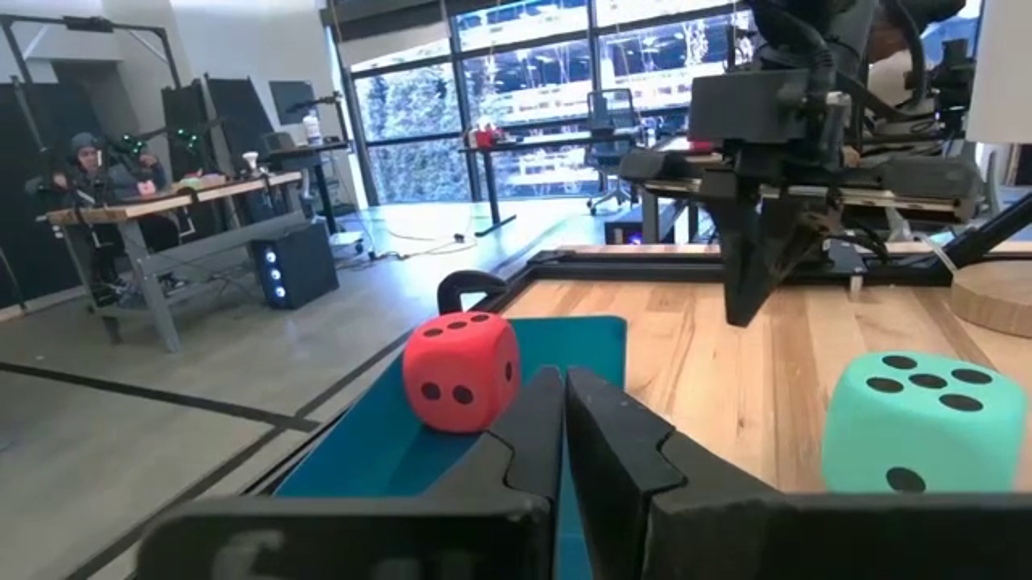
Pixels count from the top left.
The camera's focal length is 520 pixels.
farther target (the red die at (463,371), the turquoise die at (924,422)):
red die
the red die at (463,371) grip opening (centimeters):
9.9
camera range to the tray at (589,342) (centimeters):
46.1
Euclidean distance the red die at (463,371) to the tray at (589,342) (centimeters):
12.0
